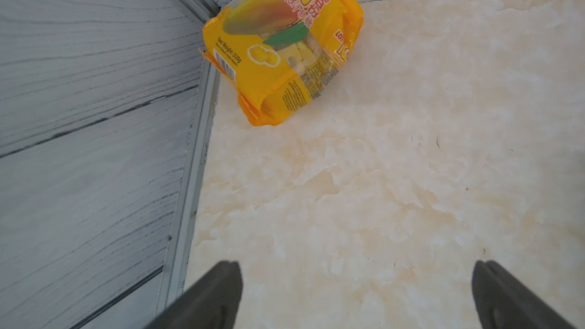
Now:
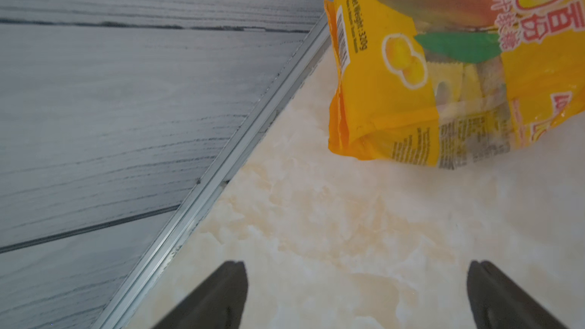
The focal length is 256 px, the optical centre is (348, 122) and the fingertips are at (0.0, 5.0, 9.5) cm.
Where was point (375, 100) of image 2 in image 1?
[260, 80]
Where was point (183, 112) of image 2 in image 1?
[134, 182]
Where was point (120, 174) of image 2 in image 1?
[107, 251]
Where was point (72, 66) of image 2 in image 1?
[44, 175]
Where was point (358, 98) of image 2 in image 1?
[251, 85]
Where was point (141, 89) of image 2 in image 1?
[96, 175]
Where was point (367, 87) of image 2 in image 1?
[252, 78]
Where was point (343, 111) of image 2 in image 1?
[247, 100]
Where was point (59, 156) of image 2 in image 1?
[58, 250]
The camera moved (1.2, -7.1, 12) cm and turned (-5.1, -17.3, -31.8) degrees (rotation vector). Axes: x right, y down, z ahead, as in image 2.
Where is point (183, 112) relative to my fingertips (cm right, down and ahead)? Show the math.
Match in image 1: (134, 182)
Lens distortion: small
Without the rotation = (134, 182) rotated by (5.1, 17.3, 31.8) degrees = (245, 69)
Parallax in x = 245 - 183 = 62 px
Pixels from centre = 245 - 348 = -103 px
Depth = (focal length * move right - pixels from centre * move ahead) / parallax = (256 * 1.2 - (-103) * 12) / 62 = (307.2 - (-1236)) / 62 = 1543.2 / 62 = 24.9 cm
Right of the camera = (x - centre x) * depth / focal length = (183 - 348) * 24.9 / 256 = -16.0 cm
Down from the camera = (y - centre y) * depth / focal length = (112 - 122) * 24.9 / 256 = -1.0 cm
Offset = (right, down, depth) - fingertips = (-16.0, -1.0, 24.9) - (0.0, 5.0, 9.5) = (-16.0, -6.0, 15.4) cm
Between the fingers? no
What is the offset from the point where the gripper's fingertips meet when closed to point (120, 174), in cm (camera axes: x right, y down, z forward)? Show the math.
Match in image 1: (107, 251)
Lens distortion: small
Without the rotation = (107, 251) rotated by (5.1, 17.3, 31.8) degrees = (206, 107)
Parallax in x = 206 - 120 = 86 px
Pixels from centre = 206 - 348 = -142 px
Depth = (focal length * move right - pixels from centre * move ahead) / parallax = (256 * 1.2 - (-142) * 12) / 86 = (307.2 - (-1704)) / 86 = 2011.2 / 86 = 23.4 cm
Right of the camera ~ -21.0 cm
Down from the camera ~ 4.4 cm
Offset = (right, down, depth) - fingertips = (-21.0, 4.4, 23.4) - (0.0, 5.0, 9.5) = (-21.0, -0.6, 13.9) cm
Between the fingers? no
